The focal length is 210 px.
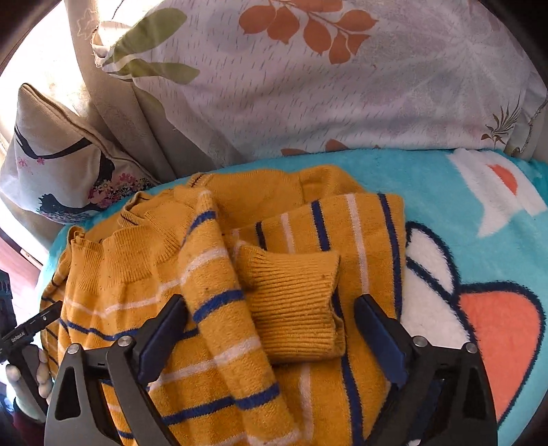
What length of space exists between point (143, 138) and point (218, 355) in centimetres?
29.8

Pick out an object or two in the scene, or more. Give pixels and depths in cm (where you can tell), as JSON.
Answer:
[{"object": "sweater", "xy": [212, 343], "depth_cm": 7.8}, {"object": "leaf-print pillow", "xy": [308, 85], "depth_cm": 12.4}, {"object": "ribbed cuff", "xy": [294, 305], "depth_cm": 8.5}, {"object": "blanket", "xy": [480, 213]}]

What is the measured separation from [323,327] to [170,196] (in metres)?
0.17

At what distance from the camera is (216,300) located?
0.271 feet

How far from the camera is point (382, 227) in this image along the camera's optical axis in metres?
0.11

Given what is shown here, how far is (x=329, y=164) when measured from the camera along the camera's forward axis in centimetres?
17.5

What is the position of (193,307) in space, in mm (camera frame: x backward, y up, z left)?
(-87, -32, 35)

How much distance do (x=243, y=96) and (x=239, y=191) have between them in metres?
0.08

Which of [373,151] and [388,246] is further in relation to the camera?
[373,151]

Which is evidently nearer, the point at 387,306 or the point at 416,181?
the point at 387,306

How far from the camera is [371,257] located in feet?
0.34

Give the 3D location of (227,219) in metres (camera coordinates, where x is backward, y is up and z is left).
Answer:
(-0.153, 0.012, 0.032)

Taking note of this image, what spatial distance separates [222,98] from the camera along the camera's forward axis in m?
0.14

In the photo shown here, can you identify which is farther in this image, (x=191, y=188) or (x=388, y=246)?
(x=191, y=188)

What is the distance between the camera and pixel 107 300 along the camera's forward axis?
0.413ft

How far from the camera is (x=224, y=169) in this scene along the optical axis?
228 millimetres

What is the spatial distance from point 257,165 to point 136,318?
0.586 feet

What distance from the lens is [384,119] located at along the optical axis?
5.36 inches
